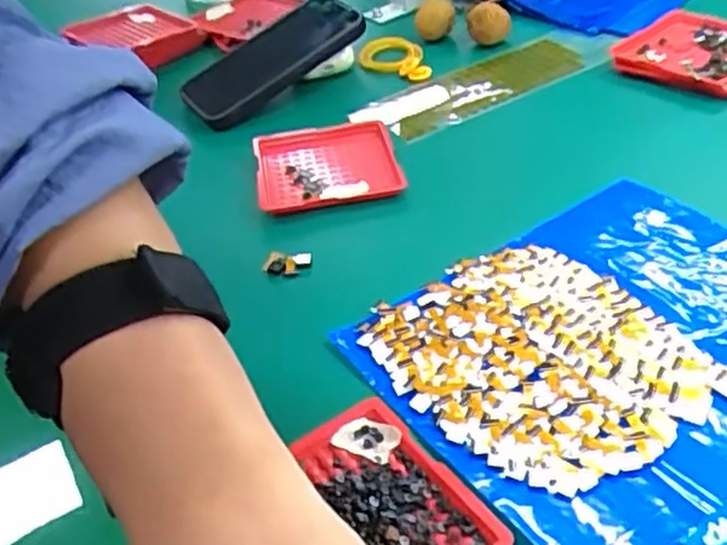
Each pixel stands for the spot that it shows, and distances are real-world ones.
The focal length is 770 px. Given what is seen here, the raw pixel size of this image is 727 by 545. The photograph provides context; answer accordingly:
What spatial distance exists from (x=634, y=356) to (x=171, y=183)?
0.234m

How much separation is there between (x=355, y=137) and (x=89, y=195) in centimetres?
34.7

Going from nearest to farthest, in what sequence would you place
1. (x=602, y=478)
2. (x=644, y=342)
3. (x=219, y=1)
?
(x=602, y=478)
(x=644, y=342)
(x=219, y=1)

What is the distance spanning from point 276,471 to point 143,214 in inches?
3.85

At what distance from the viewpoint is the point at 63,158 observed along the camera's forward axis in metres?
0.237

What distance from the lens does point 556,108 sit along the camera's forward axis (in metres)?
0.596

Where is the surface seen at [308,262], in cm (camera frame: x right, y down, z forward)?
(-3.3, -0.6, 46.9)

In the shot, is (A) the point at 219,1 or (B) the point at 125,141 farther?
(A) the point at 219,1

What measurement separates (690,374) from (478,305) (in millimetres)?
112

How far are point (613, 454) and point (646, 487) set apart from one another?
0.064ft

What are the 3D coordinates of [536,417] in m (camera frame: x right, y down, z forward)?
(0.081, 0.068, 0.360)

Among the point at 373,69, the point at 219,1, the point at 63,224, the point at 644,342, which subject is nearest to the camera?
the point at 63,224

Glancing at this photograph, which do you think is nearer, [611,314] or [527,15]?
[611,314]

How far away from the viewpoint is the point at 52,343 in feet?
0.780

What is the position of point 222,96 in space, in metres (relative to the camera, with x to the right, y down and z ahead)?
(-0.125, -0.156, 0.682)

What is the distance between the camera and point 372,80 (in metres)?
0.640

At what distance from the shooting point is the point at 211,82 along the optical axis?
0.694 metres

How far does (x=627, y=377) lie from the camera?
372 mm

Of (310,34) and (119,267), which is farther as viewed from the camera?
(310,34)

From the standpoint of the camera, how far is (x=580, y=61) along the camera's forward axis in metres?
0.638

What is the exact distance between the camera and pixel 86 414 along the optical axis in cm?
22.5

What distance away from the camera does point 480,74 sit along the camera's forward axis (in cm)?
62.3

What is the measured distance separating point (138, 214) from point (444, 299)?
213 millimetres
